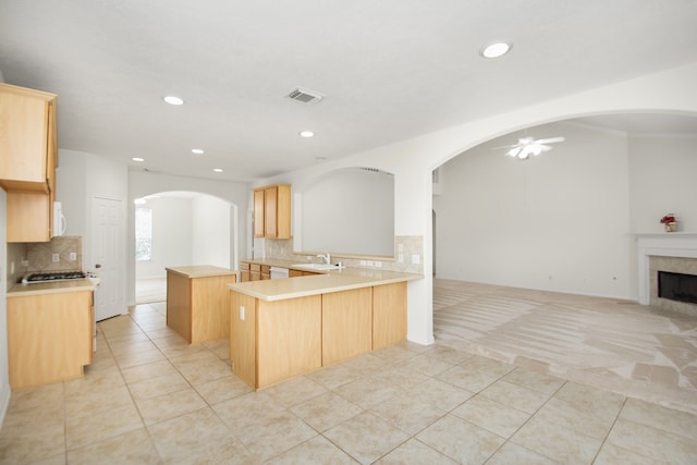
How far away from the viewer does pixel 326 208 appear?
8.20m

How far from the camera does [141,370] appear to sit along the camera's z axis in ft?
10.3

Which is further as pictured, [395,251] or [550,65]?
[395,251]

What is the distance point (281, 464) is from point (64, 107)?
355cm

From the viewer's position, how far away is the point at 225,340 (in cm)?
405

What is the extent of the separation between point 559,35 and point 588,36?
18cm

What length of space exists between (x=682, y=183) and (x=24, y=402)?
31.1 feet

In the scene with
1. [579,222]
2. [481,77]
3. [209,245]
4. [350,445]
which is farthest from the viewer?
[209,245]

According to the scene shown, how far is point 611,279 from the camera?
6.62 metres

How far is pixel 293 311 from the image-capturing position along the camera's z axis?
300cm

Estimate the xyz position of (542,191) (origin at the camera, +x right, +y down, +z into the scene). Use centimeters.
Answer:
(452, -96, 749)

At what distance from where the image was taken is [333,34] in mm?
1889

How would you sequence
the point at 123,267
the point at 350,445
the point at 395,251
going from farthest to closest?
the point at 123,267, the point at 395,251, the point at 350,445

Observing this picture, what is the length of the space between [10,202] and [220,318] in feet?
7.57

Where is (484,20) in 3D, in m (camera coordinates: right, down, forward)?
(0.74, -1.16, 1.77)

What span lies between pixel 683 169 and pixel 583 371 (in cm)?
530

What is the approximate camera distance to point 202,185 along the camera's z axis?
6.91 m

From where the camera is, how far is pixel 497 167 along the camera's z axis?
8.28 metres

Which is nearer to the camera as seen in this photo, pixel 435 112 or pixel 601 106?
pixel 601 106

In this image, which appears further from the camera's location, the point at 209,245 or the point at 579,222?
the point at 209,245

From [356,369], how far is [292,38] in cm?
282

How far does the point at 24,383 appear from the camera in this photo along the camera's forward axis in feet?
9.06

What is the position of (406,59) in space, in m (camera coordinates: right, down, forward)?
(0.39, -1.17, 2.18)
